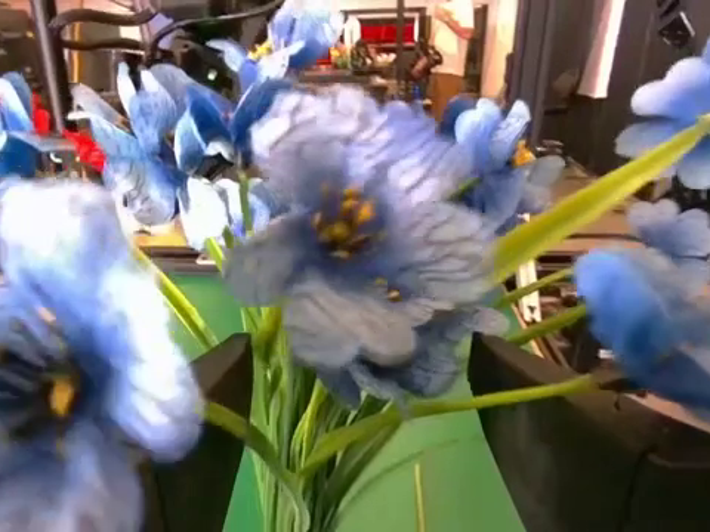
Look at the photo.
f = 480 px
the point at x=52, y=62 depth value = 38.7 inches.
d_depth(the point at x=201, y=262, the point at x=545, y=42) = 5.7 inches.
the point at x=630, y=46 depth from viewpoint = 151.0 inches.
